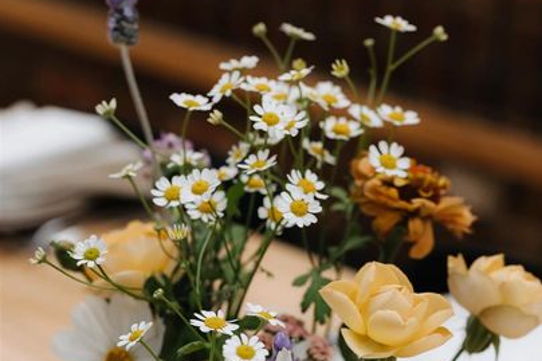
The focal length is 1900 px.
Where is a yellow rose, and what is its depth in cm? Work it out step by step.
Position in the image: (387, 313)
Edges: (321, 290), (450, 336)
Size in pixels = √((450 − 321)² + (336 − 290)²) = 137 px
Physical size ≈ 6.3 cm
Distance from the camera = focal length × physical size ÷ size in pixels = 1900 × 6.3 ÷ 137 = 87.4 cm
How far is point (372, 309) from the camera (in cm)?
87.9
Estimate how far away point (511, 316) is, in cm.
96.2
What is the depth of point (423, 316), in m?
0.88
